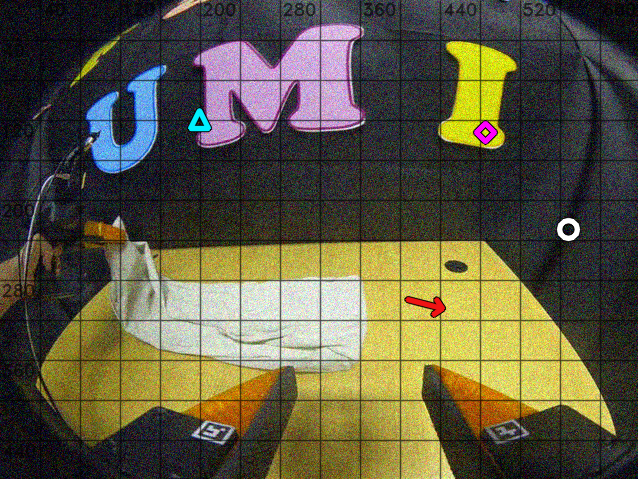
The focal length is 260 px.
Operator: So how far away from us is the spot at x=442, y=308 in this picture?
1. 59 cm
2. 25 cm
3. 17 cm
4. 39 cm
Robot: 4.
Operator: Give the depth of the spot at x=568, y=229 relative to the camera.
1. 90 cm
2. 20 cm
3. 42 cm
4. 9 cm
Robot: 3.
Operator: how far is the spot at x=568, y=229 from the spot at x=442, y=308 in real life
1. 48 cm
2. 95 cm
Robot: 1.
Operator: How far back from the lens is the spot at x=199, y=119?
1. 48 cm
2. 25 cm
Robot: 1.
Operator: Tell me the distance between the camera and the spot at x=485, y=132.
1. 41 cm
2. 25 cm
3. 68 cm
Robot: 1.
